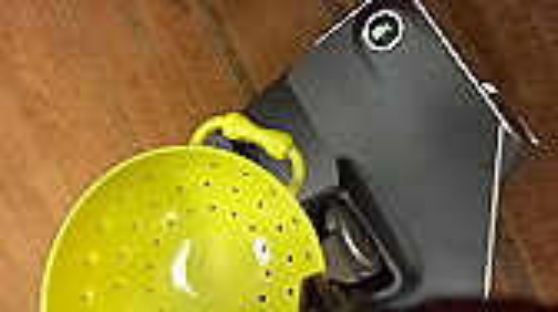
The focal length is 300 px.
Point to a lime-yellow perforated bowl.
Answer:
(177, 240)

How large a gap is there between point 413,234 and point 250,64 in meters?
0.621

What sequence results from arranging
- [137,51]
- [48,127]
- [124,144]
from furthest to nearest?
[48,127] > [124,144] > [137,51]

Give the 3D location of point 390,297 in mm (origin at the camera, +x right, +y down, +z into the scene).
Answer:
(179, 226, 478)

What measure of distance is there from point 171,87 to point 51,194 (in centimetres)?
130.1

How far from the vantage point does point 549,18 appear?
1.776 feet

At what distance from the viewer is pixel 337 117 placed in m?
0.489

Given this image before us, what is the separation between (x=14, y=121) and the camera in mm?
1719

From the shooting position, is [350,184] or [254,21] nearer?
[350,184]

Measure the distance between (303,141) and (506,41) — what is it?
0.439 metres

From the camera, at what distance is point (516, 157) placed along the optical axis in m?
0.390

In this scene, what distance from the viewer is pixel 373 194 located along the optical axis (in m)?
0.463

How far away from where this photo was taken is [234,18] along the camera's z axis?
0.838m

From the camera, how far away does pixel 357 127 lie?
47.4 centimetres

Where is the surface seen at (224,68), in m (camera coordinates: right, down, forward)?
(-0.162, -0.264, 0.901)

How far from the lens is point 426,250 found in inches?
17.63

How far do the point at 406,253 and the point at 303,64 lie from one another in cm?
33.9

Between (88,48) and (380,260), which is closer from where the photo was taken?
(380,260)
